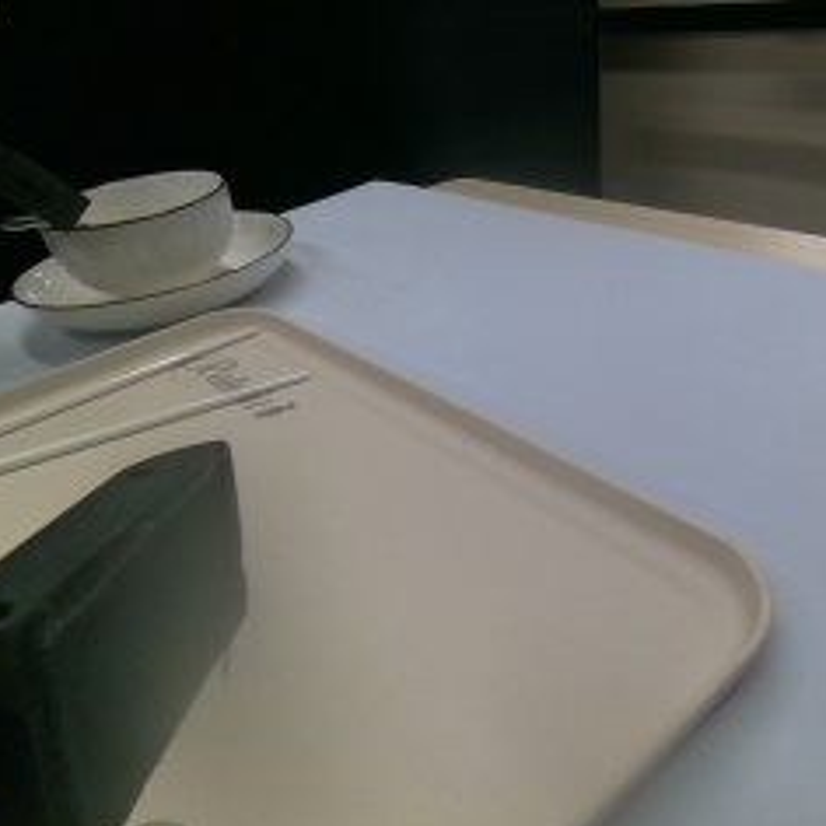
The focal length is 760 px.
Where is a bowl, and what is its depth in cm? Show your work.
Pixel: (141, 246)
Edge pixels: (55, 253), (233, 217)
Size in pixels = √((233 − 55)² + (253 − 217)²) = 182 px
Physical size ≈ 10.4 cm
Distance = focal length × physical size / size in pixels = 760 × 10.4 / 182 = 43.4 cm
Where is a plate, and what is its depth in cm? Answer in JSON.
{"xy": [85, 309], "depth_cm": 44.5}
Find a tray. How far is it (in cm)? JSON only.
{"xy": [502, 628], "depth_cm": 23.2}
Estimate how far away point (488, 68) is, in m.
1.154
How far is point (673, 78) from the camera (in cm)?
162.6
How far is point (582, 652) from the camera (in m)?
0.220
